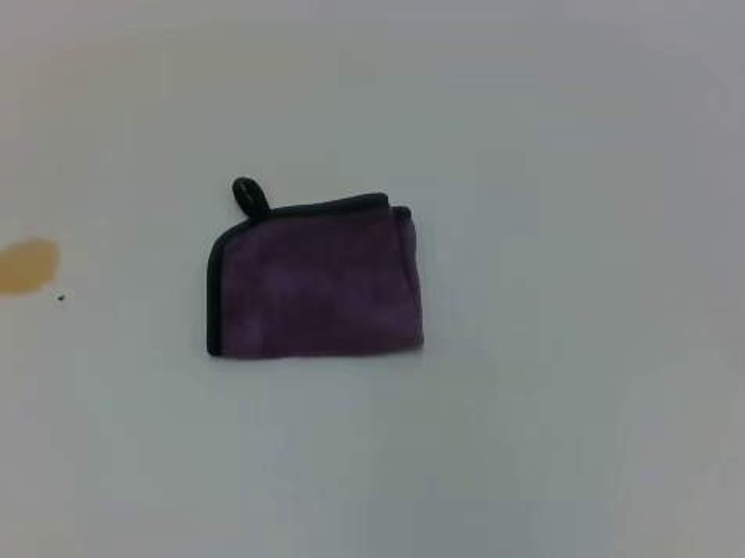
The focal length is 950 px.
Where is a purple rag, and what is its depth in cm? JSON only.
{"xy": [315, 280], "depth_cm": 57.6}
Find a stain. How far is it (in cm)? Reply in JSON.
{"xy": [19, 269], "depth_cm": 59.7}
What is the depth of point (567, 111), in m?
0.671
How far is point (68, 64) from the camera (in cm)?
70.0
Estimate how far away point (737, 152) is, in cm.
64.8
